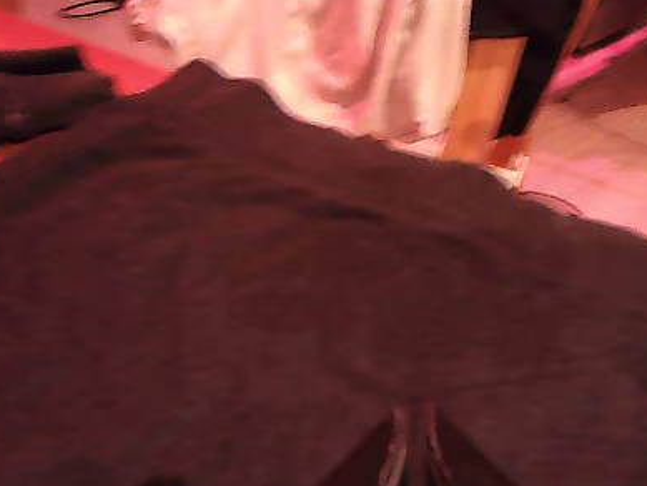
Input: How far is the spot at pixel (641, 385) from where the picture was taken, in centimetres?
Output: 32.3 centimetres
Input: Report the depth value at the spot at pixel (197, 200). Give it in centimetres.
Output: 40.6 centimetres
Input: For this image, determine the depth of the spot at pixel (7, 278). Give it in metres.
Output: 0.355 metres
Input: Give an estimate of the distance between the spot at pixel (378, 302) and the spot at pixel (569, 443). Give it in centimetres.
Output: 10.8 centimetres
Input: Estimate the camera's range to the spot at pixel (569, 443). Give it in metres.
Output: 0.300 metres
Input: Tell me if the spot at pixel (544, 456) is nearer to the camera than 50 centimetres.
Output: yes
